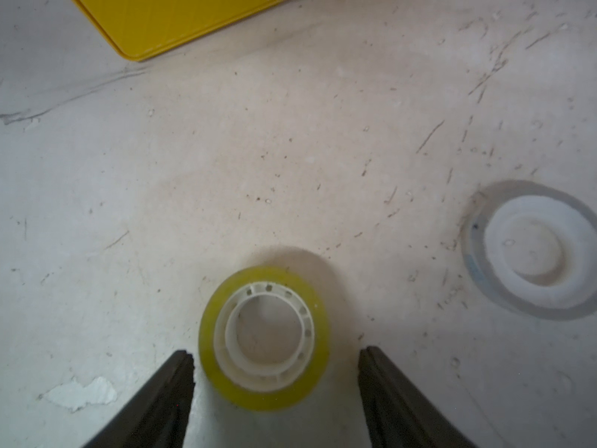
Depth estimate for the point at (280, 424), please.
The depth of the point at (280, 424) is 0.099 m.
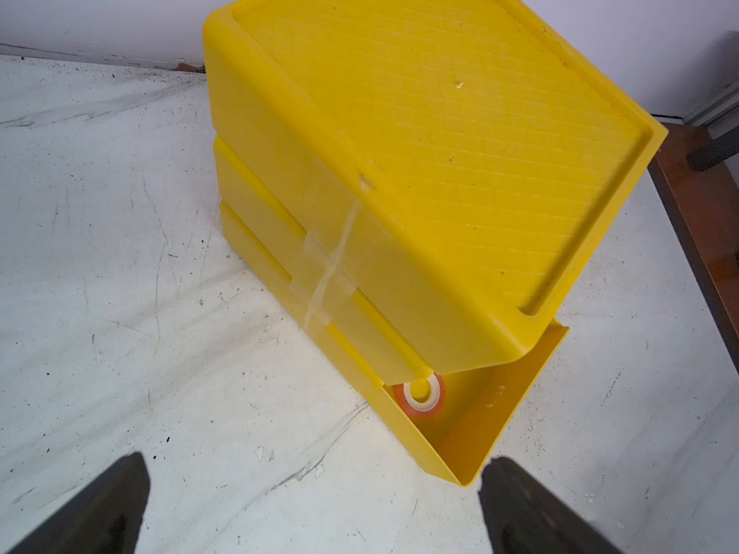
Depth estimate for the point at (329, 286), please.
The depth of the point at (329, 286) is 0.232 m.
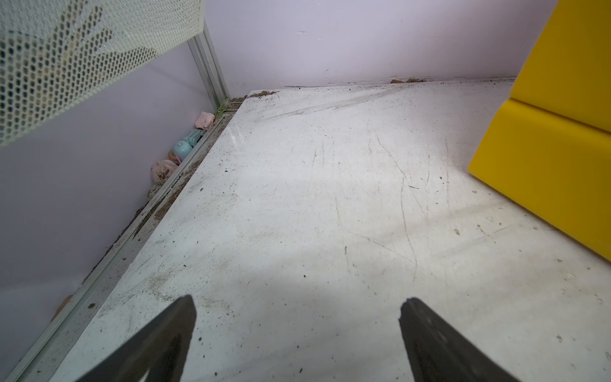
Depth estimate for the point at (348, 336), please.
The depth of the point at (348, 336) is 0.147 m.
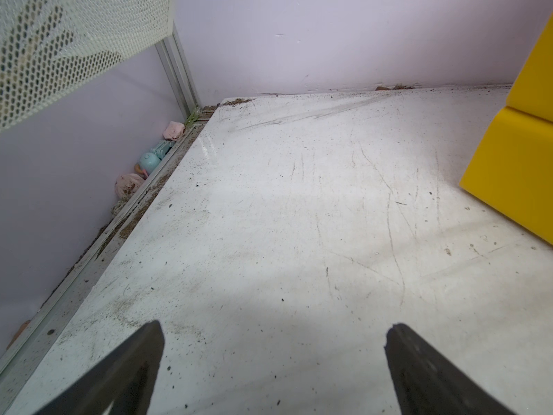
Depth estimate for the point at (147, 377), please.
The depth of the point at (147, 377) is 0.085 m.
